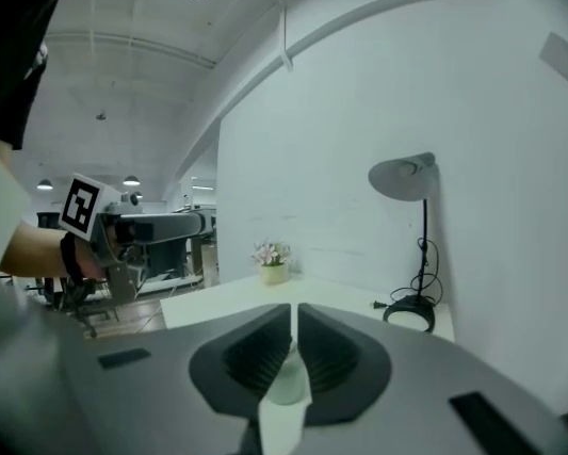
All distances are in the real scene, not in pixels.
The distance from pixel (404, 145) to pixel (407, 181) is 9.6 inches.
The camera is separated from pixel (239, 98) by 47.9 inches.
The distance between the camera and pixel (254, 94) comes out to 42.3 inches.
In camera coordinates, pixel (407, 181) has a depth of 12.2 inches.
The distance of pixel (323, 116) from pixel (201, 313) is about 36.4 inches.
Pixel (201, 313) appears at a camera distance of 16.9 inches.
